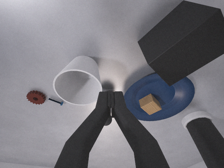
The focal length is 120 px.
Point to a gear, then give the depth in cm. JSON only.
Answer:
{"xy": [36, 97], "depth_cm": 33.8}

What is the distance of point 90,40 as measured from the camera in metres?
0.249

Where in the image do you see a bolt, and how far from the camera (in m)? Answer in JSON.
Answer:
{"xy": [56, 101], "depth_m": 0.355}

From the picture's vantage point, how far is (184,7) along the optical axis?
19.3cm

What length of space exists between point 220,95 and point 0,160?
103.1 centimetres

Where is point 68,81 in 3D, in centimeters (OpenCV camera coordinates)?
(-9.7, -0.6, 27.2)

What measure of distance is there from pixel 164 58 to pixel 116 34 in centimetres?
11.3

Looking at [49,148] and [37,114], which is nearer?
[37,114]

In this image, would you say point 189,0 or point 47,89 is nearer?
point 189,0

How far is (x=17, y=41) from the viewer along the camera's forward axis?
9.82 inches

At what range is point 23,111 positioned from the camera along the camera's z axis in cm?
39.4

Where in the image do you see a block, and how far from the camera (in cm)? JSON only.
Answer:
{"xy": [150, 104], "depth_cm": 32.6}

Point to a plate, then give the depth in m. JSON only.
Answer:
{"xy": [162, 93], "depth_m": 0.344}

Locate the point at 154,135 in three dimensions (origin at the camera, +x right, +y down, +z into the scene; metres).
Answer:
(0.174, 0.210, 0.500)

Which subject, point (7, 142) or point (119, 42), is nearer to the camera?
point (119, 42)

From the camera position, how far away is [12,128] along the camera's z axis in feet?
1.503

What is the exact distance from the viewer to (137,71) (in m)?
0.299

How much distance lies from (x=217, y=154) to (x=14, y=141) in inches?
28.36

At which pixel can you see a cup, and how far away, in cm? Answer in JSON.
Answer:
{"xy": [78, 82], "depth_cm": 29.4}

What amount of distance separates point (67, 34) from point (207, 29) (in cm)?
22.6

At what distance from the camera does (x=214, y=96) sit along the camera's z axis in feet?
1.174

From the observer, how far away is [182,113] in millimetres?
410

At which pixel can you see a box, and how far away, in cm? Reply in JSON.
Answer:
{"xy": [184, 41], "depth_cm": 16.0}
